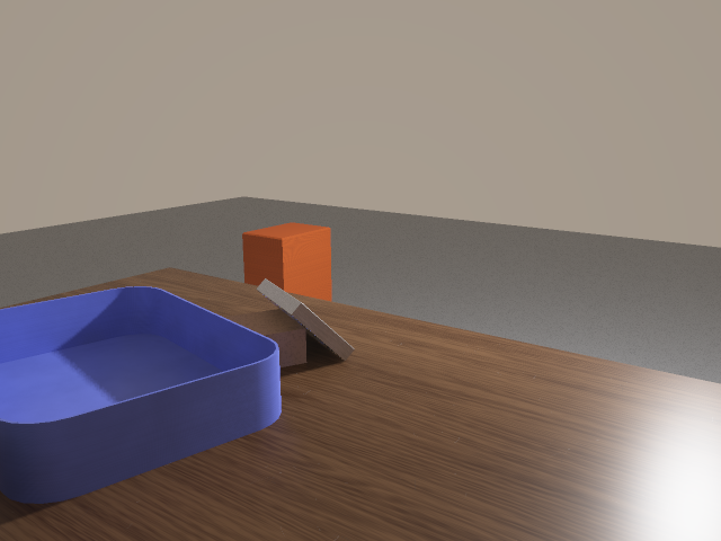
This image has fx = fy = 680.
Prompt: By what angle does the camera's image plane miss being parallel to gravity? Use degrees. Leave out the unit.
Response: 14

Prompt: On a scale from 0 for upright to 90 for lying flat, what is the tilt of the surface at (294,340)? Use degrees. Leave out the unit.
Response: 0

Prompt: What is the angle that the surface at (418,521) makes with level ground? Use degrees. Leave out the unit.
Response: 0

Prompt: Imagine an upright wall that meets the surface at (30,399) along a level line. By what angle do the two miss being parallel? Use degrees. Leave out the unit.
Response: 90

